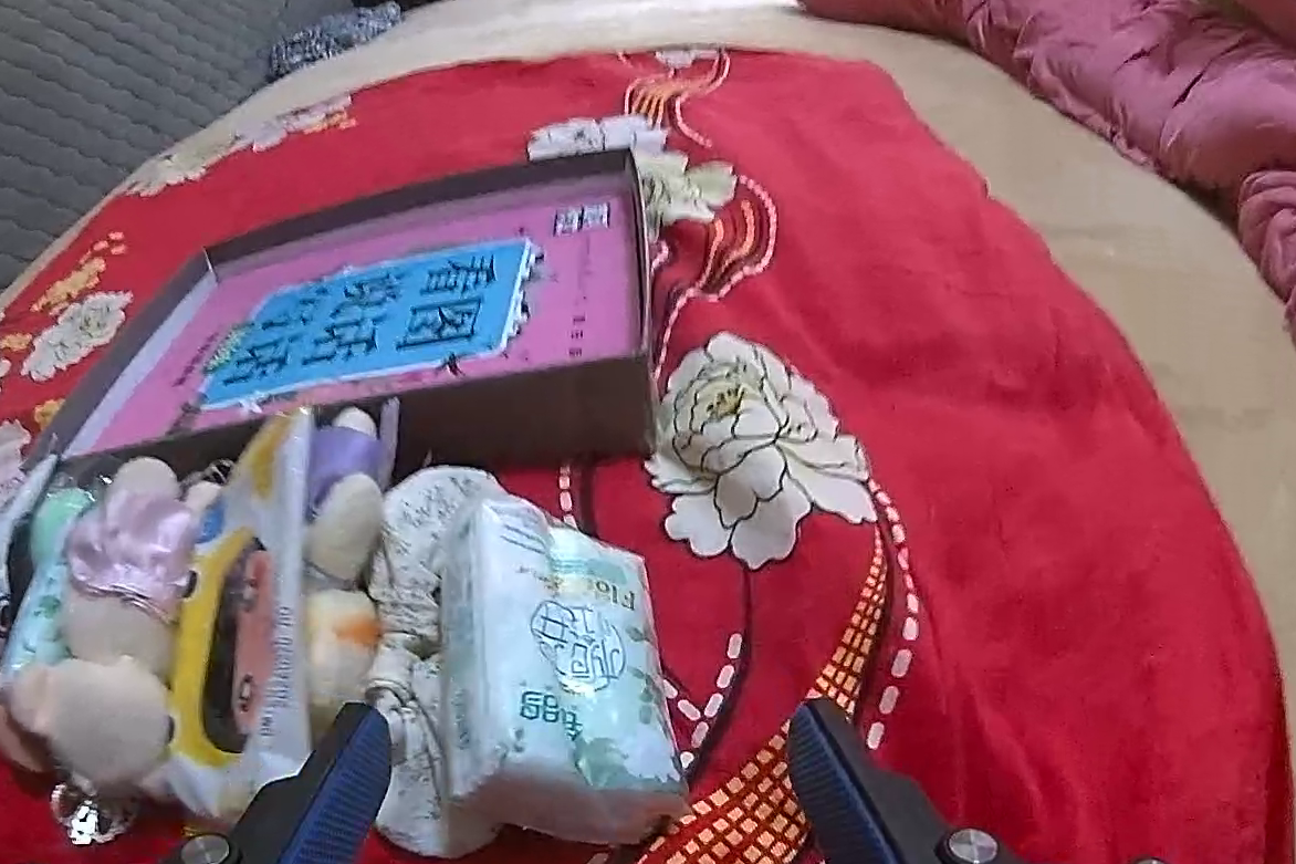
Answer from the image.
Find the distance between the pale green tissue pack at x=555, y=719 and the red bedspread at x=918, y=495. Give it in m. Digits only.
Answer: 0.146
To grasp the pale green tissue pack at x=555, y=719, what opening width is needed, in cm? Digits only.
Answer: 5.0
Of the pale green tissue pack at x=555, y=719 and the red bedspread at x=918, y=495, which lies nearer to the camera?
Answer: pale green tissue pack
